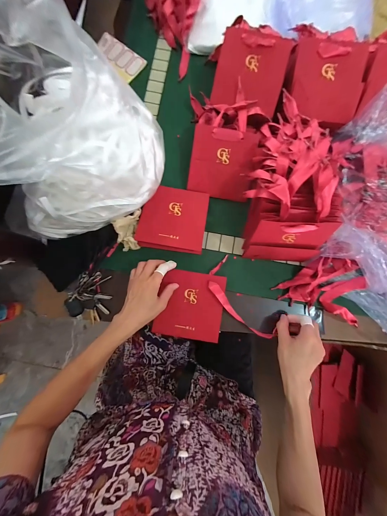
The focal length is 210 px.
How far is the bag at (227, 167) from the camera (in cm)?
45.5
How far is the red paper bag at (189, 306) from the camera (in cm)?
43.5
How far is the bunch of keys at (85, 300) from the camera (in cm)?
44.2
